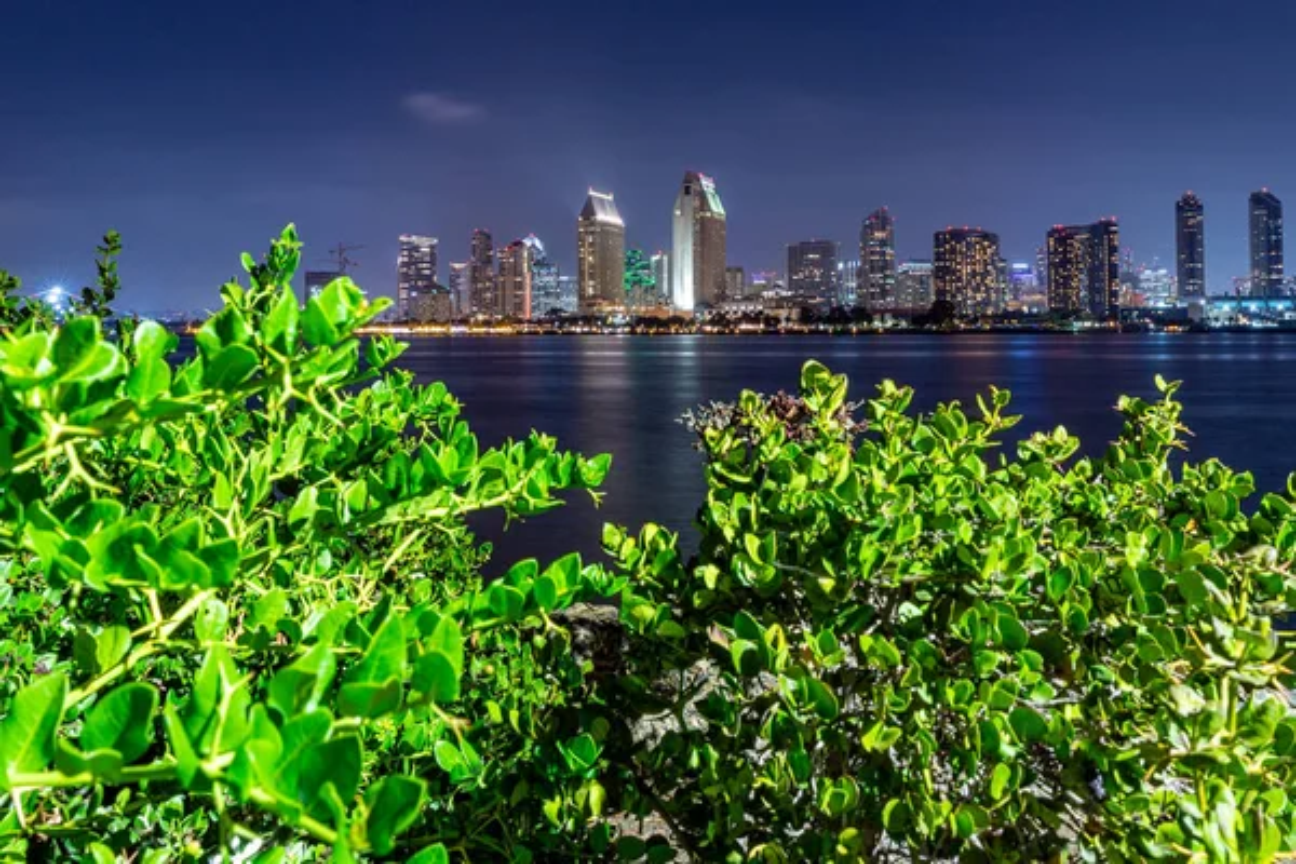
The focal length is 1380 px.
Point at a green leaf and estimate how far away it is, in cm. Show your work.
Location: (122, 722)
Opposite edges: (93, 750), (154, 687)
Apparent span = √((154 - 93)² + (750 - 687)²) = 88 px
Real span ≈ 4.5 cm
Depth = focal length · real span / apparent span = 1380 · 4.5 / 88 = 70.6 cm
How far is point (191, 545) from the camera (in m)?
0.813
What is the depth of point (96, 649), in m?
0.861
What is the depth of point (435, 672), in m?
0.765
